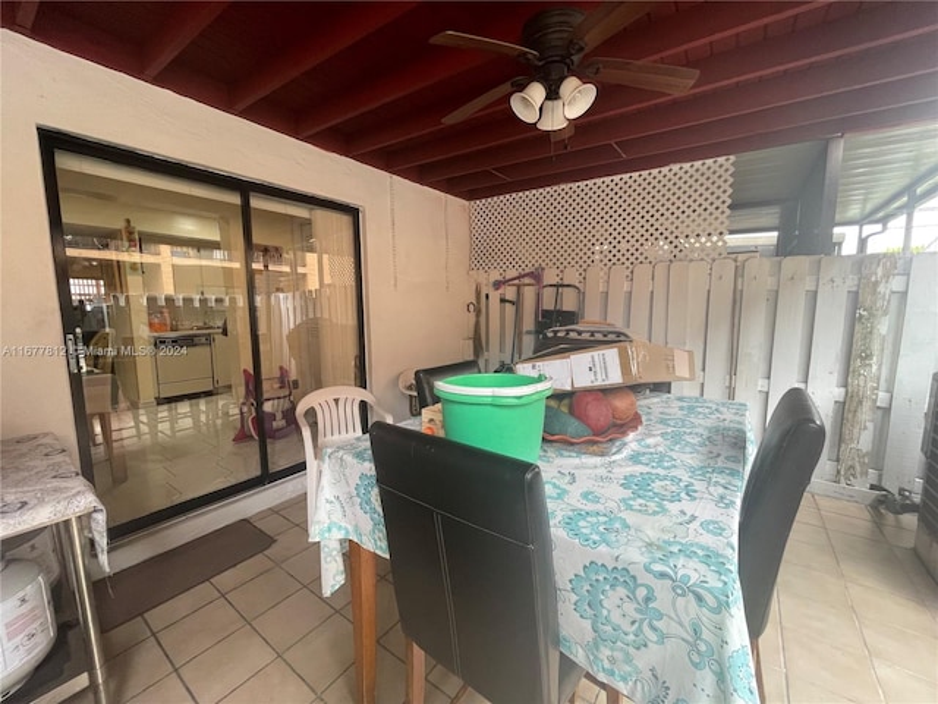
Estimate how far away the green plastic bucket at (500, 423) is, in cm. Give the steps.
Opposite edges: (434, 391), (552, 391)
True size ≈ 28.8 cm
Size in the image = 552 − 434 = 118 px
Focal length ≈ 380 px
Distance from the camera = focal length × true size ÷ size in the image = 380 × 28.8 ÷ 118 = 92.7 cm
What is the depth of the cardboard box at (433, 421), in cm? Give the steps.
Opposite edges: (437, 403), (437, 436)
True size ≈ 11.1 cm
Size in the image = 436 − 403 = 33 px
Distance from the camera = focal length × true size ÷ size in the image = 380 × 11.1 ÷ 33 = 127.8 cm
